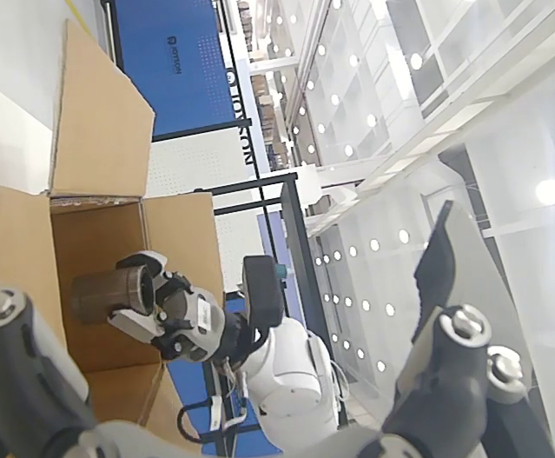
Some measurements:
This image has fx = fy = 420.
Taking the spot at pixel (444,44) as the reference, the spot at pixel (360,279) is farther away by 1.41 meters.
Comparing the spot at pixel (343,6) with the spot at pixel (116,218), the object at greater depth is the spot at pixel (343,6).
The spot at pixel (135,42) and the spot at pixel (343,6) are 3.29 meters apart.
